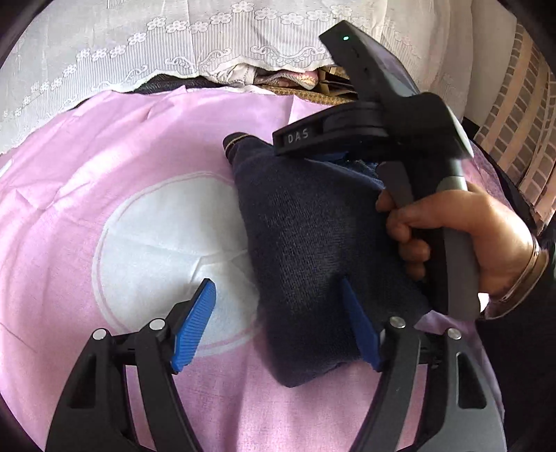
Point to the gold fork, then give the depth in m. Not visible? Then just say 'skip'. skip
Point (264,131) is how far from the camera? 0.279 meters
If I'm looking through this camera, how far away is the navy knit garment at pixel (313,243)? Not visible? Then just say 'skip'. 0.118 meters
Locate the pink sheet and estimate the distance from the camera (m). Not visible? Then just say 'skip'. (122,146), 0.207 meters
